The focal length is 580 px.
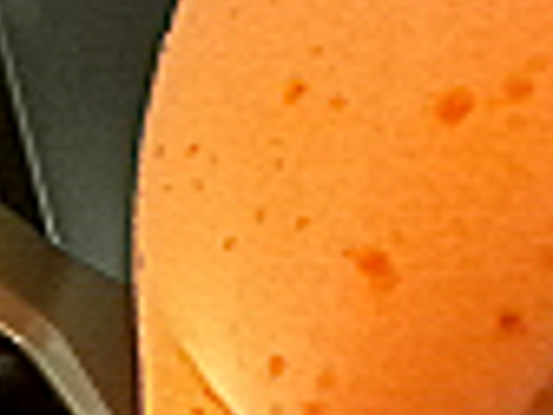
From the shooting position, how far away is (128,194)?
0.34 meters

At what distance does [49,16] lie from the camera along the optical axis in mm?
356

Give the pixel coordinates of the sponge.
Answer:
(431, 194)

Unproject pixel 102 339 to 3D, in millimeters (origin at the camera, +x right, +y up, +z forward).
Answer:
(-54, -41, 173)

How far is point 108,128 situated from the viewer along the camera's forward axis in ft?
1.12

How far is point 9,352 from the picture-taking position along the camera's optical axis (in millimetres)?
161

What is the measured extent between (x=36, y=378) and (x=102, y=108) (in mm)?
211

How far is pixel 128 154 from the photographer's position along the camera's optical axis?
33.6cm

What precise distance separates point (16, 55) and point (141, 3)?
0.11m

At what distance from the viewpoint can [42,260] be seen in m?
0.17

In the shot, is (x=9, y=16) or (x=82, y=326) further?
(x=9, y=16)

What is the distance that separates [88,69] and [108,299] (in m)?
0.21

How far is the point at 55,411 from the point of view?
169 mm

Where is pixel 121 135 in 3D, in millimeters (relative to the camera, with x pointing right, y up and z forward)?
(-92, 43, 337)

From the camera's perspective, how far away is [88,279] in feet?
0.58

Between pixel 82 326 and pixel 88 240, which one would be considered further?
pixel 88 240

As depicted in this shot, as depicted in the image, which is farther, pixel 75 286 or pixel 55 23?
pixel 55 23

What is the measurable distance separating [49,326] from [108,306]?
22mm
